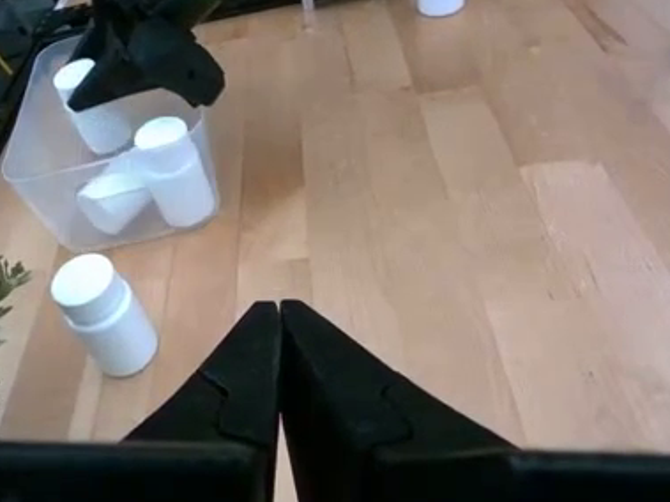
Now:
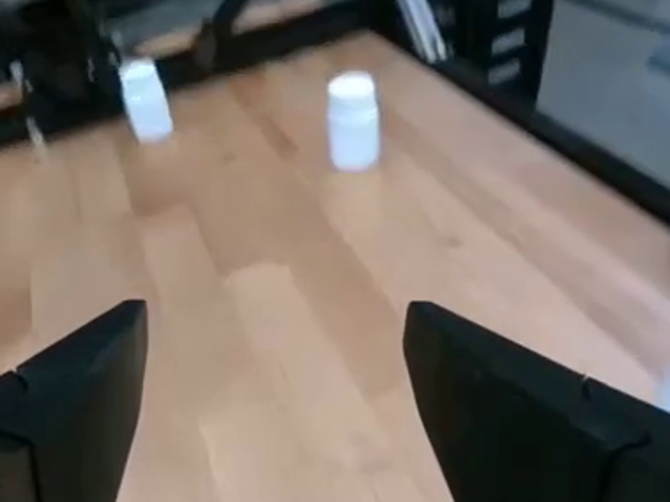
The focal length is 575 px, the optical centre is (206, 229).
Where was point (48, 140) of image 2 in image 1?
[318, 5]
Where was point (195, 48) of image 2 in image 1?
out of view
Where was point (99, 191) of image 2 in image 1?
[375, 62]
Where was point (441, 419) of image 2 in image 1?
on the gripper
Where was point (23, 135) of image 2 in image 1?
out of view
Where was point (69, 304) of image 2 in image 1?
[341, 167]
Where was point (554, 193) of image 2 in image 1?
out of view
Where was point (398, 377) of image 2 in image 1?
out of view
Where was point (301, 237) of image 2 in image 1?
[624, 139]
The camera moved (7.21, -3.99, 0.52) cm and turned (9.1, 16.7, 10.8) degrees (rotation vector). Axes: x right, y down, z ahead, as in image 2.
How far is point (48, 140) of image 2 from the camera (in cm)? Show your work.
Match in image 1: (318, 5)
Lens distortion: small
Corrected for the turn = (318, 5) rotated by (-9.1, -16.7, -10.8) degrees = (115, 105)
Disparity in x = 115 − 48 = 67 px
Pixels from centre = 115 − 206 = -91 px
Depth = (focal length × move right − pixels from centre × move ahead) ÷ disparity = (575 × 7.21 − (-91) × 0.52) ÷ 67 = (4145.75 − (-47.32)) ÷ 67 = 4193.07 ÷ 67 = 62.6 cm
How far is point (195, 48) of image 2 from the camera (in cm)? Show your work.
Match in image 1: out of view, so can't triangulate
Depth by eye ≈ 63.8 cm
